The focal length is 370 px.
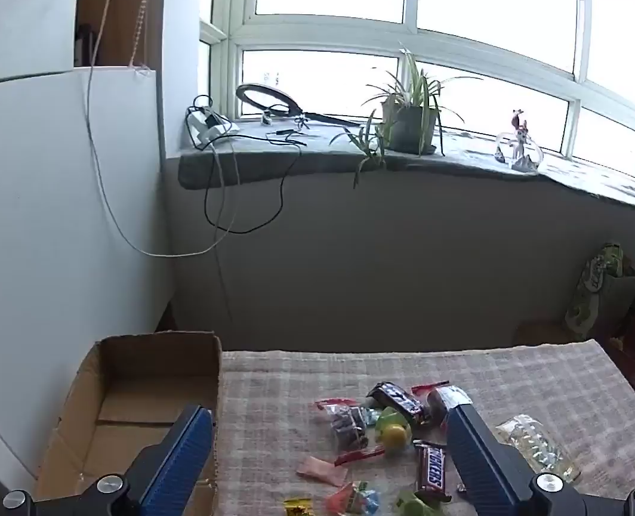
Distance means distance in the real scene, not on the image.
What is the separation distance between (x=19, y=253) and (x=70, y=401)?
0.551ft

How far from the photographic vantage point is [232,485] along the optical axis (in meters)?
0.298

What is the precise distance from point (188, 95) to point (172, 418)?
2.594 feet

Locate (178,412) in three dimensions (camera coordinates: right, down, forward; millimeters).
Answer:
(-161, 171, 370)

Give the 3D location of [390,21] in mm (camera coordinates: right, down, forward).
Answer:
(282, -981, 1258)

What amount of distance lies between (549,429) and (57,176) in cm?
68.8

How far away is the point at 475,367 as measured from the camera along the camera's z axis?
459 millimetres

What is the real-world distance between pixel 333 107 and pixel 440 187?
2.684ft

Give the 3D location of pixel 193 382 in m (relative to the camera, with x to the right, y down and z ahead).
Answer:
(-0.154, 0.149, 0.415)

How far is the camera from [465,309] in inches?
36.12

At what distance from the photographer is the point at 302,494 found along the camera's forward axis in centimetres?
29.3

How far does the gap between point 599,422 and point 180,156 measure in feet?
2.903

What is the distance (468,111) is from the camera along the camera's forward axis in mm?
1436

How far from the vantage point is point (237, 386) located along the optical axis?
0.420 metres

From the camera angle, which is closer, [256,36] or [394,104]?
[394,104]

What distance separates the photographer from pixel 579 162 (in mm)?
1431

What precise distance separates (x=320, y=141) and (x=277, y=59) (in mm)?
726

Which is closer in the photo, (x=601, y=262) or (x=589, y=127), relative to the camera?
(x=601, y=262)

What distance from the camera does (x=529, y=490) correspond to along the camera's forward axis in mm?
64

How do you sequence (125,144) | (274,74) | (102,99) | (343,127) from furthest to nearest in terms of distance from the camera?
(274,74), (343,127), (125,144), (102,99)

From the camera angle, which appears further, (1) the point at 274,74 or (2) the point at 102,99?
(1) the point at 274,74

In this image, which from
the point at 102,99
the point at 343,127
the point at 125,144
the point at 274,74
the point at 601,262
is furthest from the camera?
the point at 274,74

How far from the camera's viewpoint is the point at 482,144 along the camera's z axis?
3.902 feet
